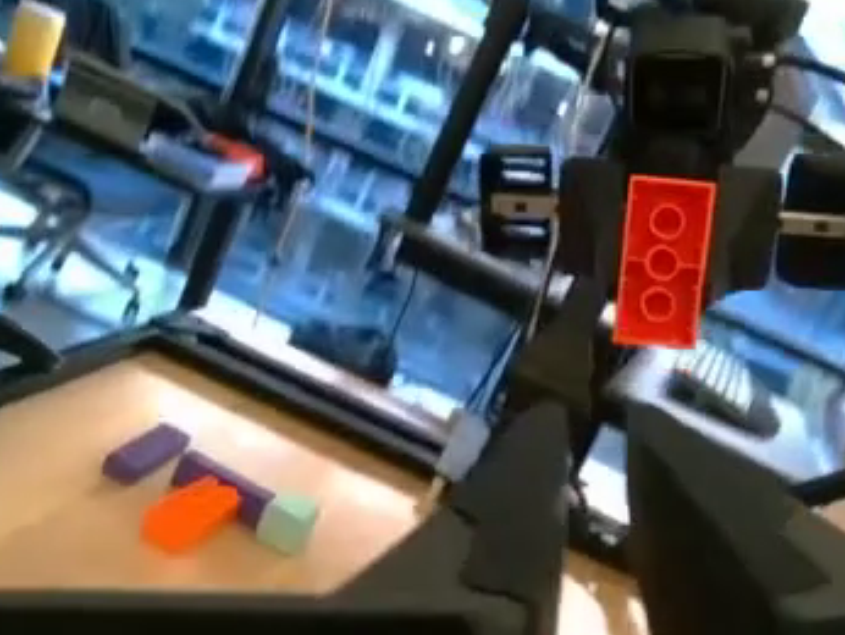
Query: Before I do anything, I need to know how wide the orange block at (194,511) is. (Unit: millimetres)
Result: Something like 40 millimetres.
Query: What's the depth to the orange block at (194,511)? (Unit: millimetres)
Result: Looks like 527 millimetres.
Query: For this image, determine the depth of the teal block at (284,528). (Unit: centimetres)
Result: 55.6 centimetres or so.
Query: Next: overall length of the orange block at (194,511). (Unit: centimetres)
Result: Roughly 6.5 centimetres at its longest.
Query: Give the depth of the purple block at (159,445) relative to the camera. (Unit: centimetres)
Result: The camera is 59.2 centimetres from the purple block at (159,445).
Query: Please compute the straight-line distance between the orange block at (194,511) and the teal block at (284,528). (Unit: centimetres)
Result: roughly 6.3 centimetres
